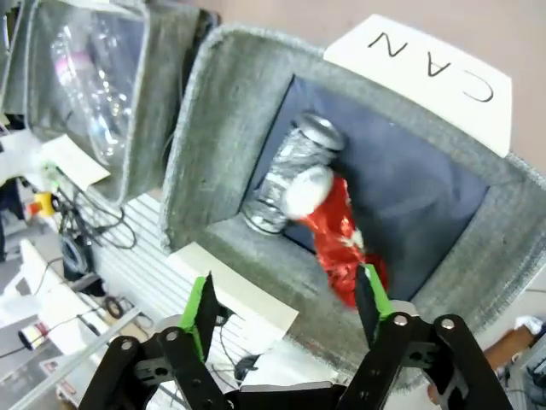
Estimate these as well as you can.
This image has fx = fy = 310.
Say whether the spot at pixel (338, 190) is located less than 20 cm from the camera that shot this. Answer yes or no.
no
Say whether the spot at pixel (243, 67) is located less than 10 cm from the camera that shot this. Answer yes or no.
no
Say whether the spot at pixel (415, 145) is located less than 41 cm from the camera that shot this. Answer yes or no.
yes
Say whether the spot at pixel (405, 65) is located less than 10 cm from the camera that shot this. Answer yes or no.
no
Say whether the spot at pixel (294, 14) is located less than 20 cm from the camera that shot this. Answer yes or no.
no
